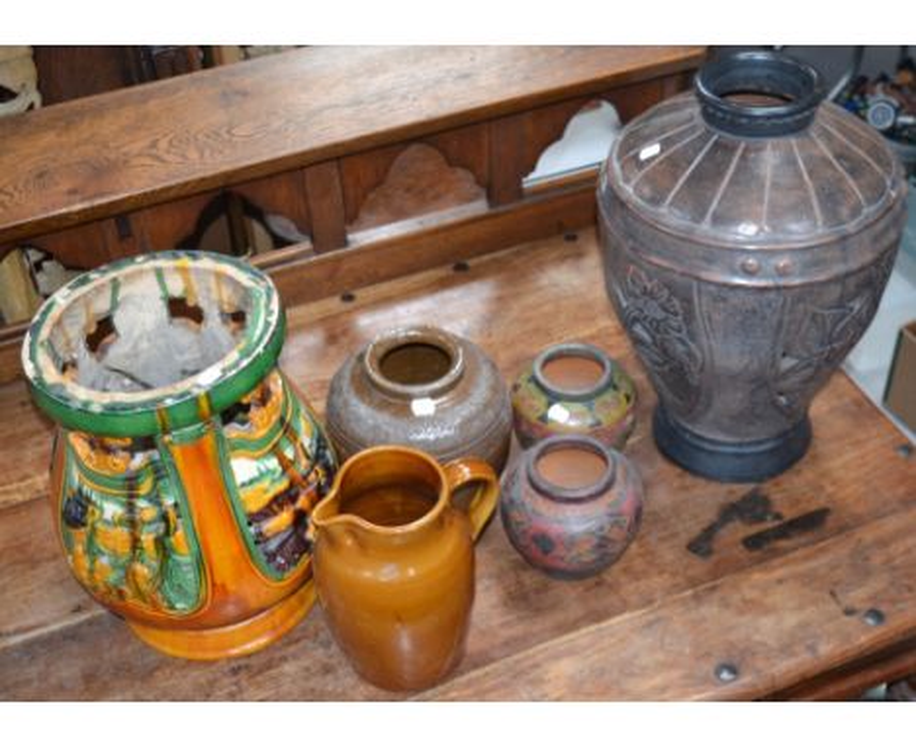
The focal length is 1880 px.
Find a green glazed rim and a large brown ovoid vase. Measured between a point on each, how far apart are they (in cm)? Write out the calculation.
Green glazed rim: pixel (171, 395), depth ≈ 154.5 cm
Large brown ovoid vase: pixel (744, 257), depth ≈ 164.3 cm
Difference across the image ≈ 50.2 cm
Depth difference = 164.3 − 154.5 = 9.8 cm
Distance = √(difference across the image² + depth difference²) = √(50.2² + 9.8²) = 51.1 cm
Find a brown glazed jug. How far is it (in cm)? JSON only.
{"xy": [402, 562], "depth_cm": 157.7}
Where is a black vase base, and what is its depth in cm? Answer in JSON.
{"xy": [729, 452], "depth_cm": 186.0}
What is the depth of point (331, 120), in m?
2.031
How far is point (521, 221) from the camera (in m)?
2.155
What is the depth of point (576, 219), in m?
2.190
